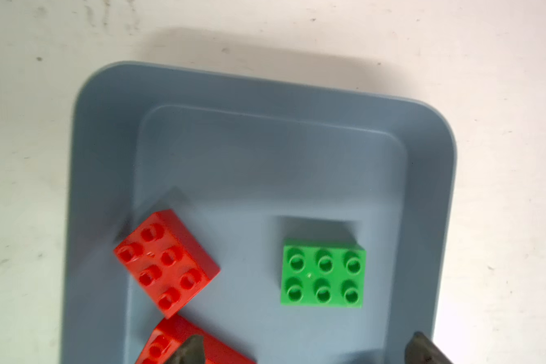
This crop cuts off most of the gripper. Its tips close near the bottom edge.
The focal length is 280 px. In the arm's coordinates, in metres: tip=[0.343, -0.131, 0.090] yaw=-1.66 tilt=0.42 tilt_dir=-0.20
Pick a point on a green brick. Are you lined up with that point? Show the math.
Green brick: pixel (322, 275)
Where the gripper would land: (304, 278)
Offset right in the image ~ 0.011 m
Offset up in the image ~ 0.002 m
Image right, in the arm's axes = (cos(yaw), sin(yaw)) = (cos(-1.66), sin(-1.66)) = (-0.089, -0.996)
Image up, in the arm's axes = (-sin(yaw), cos(yaw)) = (0.996, -0.089)
Move = offset right * image right + offset up * image up = 0.011 * (-0.089, -0.996) + 0.002 * (0.996, -0.089) = (0.001, -0.011) m
New position = tip + move = (0.343, -0.131) + (0.001, -0.011) = (0.344, -0.142) m
Length of the move = sqrt(0.001**2 + (-0.011)**2) = 0.011 m
Lined up (within 0.02 m)? 0.011 < 0.02, so yes
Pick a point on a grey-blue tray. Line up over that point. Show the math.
Grey-blue tray: pixel (270, 161)
Where the gripper would land: (304, 278)
Offset right in the image ~ -0.020 m
Offset up in the image ~ 0.064 m
Image right, in the arm's axes = (cos(yaw), sin(yaw)) = (cos(-1.66), sin(-1.66)) = (-0.089, -0.996)
Image up, in the arm's axes = (-sin(yaw), cos(yaw)) = (0.996, -0.089)
Move = offset right * image right + offset up * image up = -0.020 * (-0.089, -0.996) + 0.064 * (0.996, -0.089) = (0.066, 0.014) m
New position = tip + move = (0.343, -0.131) + (0.066, 0.014) = (0.409, -0.117) m
Length of the move = sqrt(0.066**2 + 0.014**2) = 0.067 m
Already lined up (within 0.02 m)? 0.067 >= 0.02, so no
